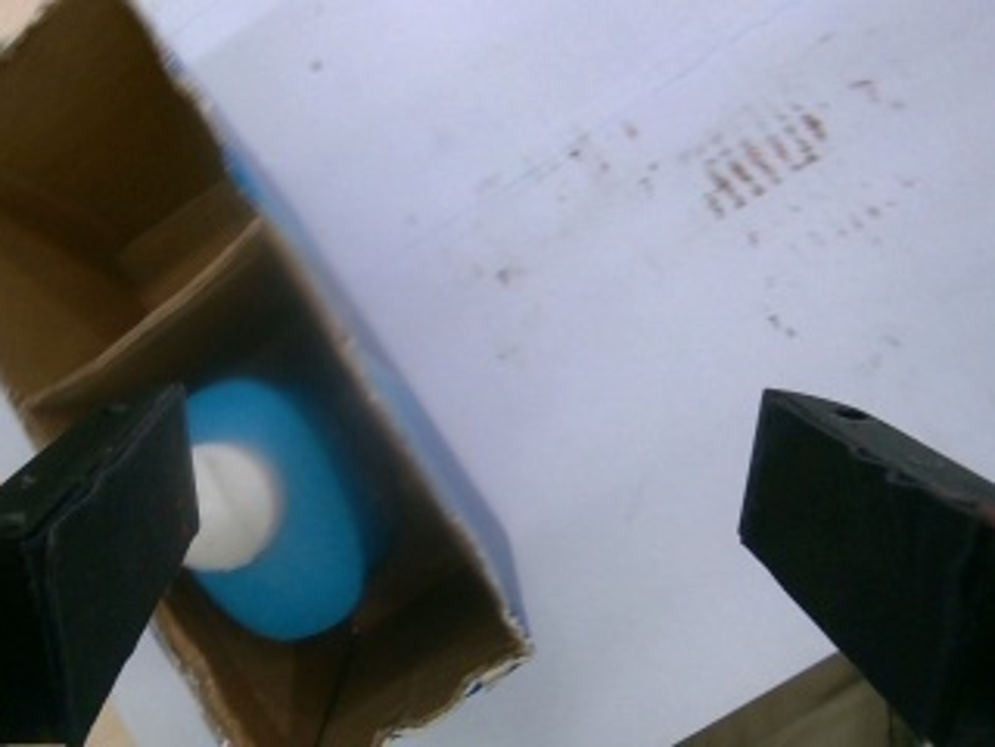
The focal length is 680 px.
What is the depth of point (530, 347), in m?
0.36
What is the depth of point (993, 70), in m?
0.35
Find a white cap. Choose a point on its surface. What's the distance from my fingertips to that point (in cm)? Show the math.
Where the fingertips would meet: at (459, 419), depth ≈ 11.4 cm
White cap: at (237, 490), depth ≈ 17.5 cm
Ahead = object depth − fingertip depth = 17.5 − 11.4 = 6.1 cm
Right of the fingertips ≈ -5.2 cm
Down from the fingertips ≈ 2.2 cm
Straight-line distance = √(ahead² + right² + down²) = √(6.1² + (-5.2)² + 2.2²) = 8.3 cm
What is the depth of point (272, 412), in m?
0.20
